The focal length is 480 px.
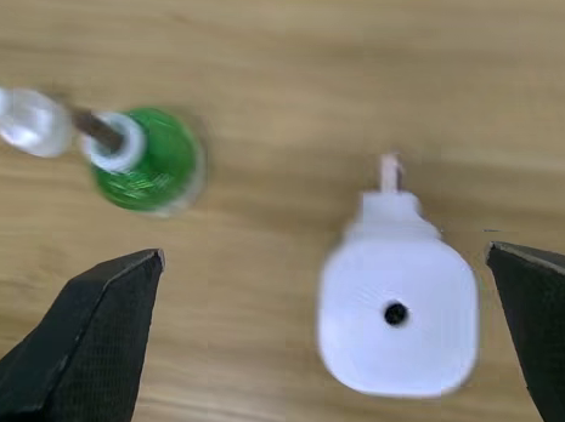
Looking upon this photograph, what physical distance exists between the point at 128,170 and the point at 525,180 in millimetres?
168

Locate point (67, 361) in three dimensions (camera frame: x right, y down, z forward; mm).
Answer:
(-28, 20, 60)

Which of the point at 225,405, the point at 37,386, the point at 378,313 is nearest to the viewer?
the point at 37,386

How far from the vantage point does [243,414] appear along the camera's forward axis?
205 mm

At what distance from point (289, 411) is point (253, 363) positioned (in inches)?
1.02

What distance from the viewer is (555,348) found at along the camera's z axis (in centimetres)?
7.7

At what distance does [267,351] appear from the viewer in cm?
20.7

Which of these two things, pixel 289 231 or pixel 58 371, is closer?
pixel 58 371

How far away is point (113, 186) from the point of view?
186mm

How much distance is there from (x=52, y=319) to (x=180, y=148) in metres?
0.132

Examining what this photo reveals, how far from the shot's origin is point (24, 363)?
0.199 feet

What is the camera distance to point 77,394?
2.46 inches

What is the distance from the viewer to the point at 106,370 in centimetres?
7.1

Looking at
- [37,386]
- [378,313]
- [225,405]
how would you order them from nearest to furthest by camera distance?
1. [37,386]
2. [378,313]
3. [225,405]

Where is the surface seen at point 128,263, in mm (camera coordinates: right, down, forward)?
(-29, 10, 88)

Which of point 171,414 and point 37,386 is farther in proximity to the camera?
point 171,414

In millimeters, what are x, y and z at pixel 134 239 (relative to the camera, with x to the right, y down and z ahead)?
(-68, 14, 218)

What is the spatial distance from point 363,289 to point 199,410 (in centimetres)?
11.0

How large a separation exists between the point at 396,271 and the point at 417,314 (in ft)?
0.046

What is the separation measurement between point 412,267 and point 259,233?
0.087 meters

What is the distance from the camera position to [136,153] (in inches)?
6.90

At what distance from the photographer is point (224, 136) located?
223 millimetres
